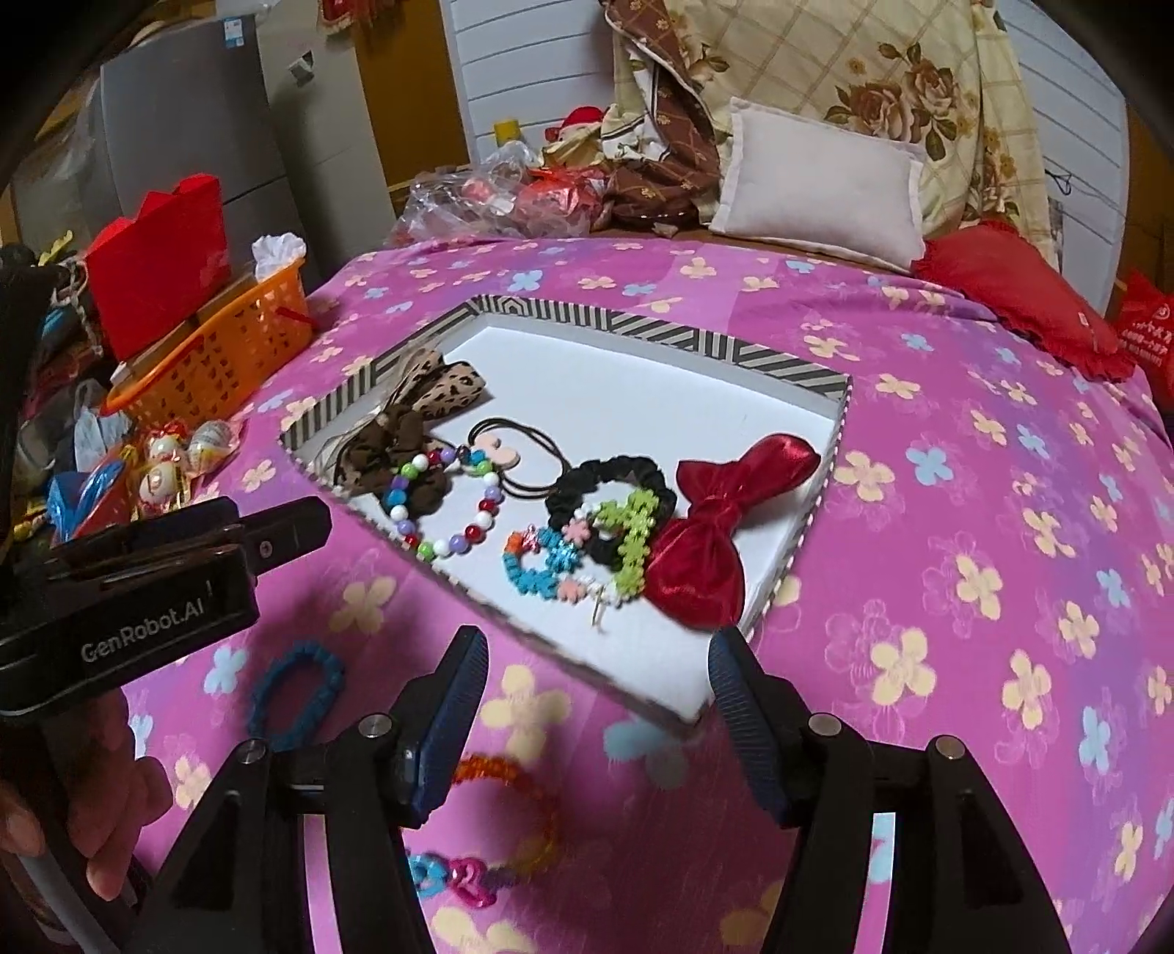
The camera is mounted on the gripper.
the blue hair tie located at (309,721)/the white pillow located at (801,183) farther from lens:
The white pillow
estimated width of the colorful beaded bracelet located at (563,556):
0.032 metres
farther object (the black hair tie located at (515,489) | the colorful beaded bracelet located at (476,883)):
The black hair tie
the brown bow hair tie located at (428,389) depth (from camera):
0.290 metres
